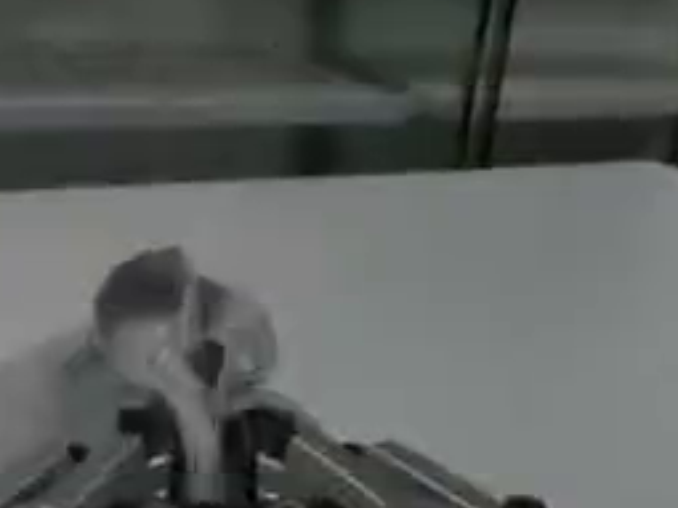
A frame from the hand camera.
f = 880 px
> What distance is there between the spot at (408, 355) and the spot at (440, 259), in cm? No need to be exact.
15 centimeters
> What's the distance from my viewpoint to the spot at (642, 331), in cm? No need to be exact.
53 centimeters
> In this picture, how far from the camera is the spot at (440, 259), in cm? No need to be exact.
59 centimeters
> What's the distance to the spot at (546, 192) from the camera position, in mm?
767 millimeters
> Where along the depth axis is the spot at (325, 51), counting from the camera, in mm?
1632 millimeters
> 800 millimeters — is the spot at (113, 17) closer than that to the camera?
nope
